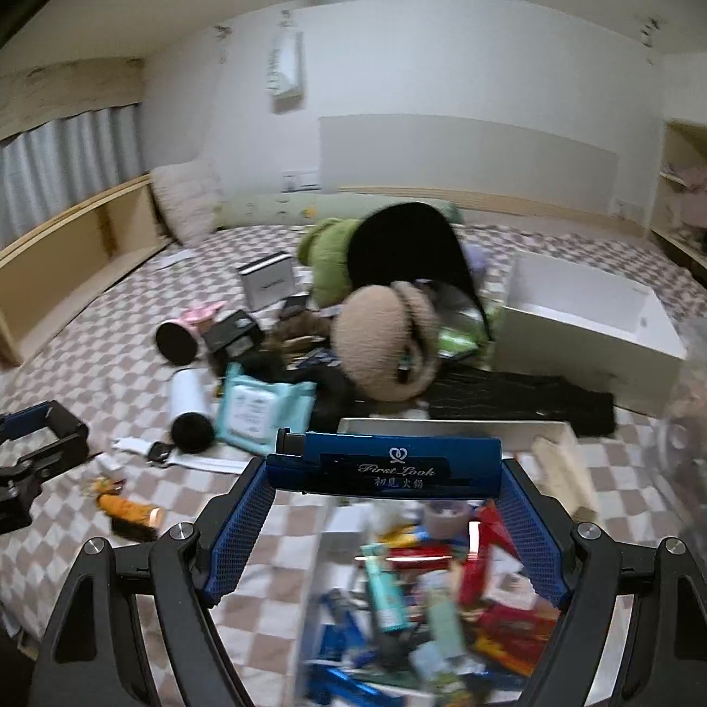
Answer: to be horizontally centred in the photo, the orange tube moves right.
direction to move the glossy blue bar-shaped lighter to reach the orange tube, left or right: left
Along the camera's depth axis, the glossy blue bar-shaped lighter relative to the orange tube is closer.
